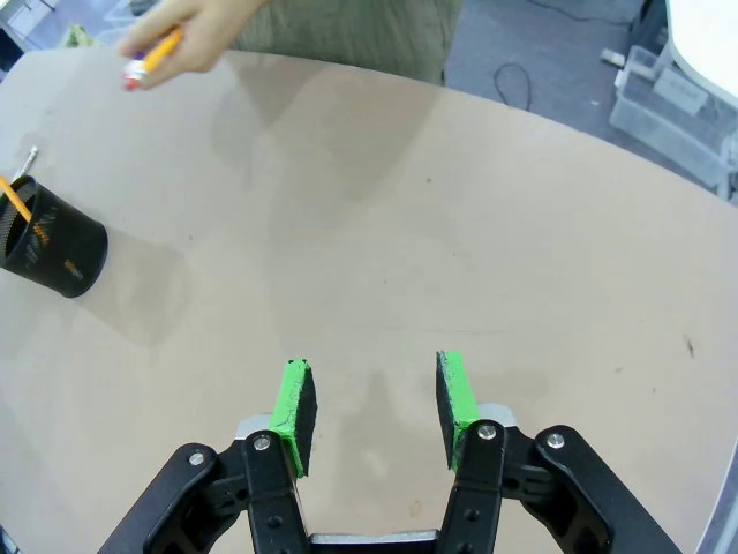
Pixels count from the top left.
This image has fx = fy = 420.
### Find the depth of the holder at column 52, row 247.
The depth is 27.2 centimeters.

### What's the depth of the point at column 438, row 195 in this frame?
Looks like 30.2 centimeters.

### Let me know the depth of the point at column 650, row 24.
Estimated at 104.3 centimeters.

### For this image, determine the depth of the point at column 88, row 42.
Roughly 151.1 centimeters.

### What's the camera depth reading for the point at column 517, row 27?
138.0 centimeters or so.

